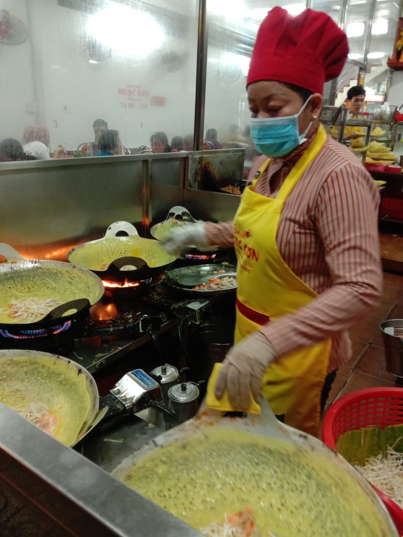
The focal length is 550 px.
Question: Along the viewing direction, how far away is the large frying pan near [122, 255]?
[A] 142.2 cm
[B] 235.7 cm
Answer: [B] 235.7 cm

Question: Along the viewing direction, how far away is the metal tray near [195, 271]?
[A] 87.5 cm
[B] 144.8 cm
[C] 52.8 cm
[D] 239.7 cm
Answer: [D] 239.7 cm

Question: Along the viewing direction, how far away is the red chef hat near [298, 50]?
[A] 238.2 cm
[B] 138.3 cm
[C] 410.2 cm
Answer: [B] 138.3 cm

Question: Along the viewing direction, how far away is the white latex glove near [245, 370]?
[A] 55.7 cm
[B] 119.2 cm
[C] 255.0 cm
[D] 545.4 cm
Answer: [B] 119.2 cm

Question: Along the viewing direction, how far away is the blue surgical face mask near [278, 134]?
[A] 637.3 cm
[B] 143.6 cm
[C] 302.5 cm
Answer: [B] 143.6 cm

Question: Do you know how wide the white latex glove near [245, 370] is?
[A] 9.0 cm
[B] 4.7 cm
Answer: [A] 9.0 cm

